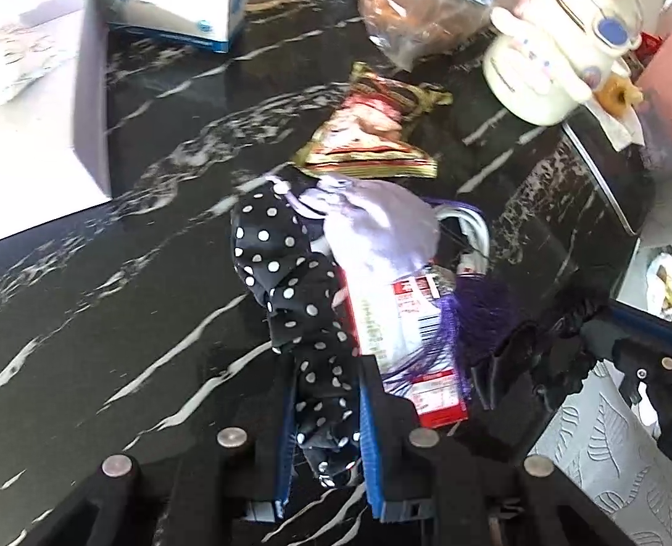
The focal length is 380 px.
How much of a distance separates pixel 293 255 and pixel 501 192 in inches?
8.73

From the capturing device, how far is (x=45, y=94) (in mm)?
202

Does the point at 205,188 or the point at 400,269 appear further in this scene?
the point at 205,188

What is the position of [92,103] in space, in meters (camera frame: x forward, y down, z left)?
(0.189, -0.107, 0.156)

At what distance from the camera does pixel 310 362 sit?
0.349ft

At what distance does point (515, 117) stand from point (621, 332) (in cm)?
24.9

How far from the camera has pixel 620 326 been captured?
0.131m

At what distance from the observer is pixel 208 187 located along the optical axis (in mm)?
222

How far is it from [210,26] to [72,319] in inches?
8.70

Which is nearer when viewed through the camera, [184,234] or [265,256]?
[265,256]

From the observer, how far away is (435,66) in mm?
297

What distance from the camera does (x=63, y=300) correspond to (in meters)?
0.183

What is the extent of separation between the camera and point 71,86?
154 mm

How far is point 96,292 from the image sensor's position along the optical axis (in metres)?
0.190

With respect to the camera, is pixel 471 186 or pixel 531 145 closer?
pixel 471 186

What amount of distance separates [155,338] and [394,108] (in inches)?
7.54

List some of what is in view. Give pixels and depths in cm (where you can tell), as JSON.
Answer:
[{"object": "black fabric", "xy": [536, 358], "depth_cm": 13.6}, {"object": "black marble table", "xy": [55, 332], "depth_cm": 17.8}, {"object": "white character mug", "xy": [561, 48], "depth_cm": 20.9}, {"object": "white cable", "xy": [472, 234]}, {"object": "red-white packet", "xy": [412, 339], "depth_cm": 21.4}, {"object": "lilac pouch", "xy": [382, 227], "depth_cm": 19.4}]

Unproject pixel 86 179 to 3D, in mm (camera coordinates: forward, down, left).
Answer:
(174, -51, 139)
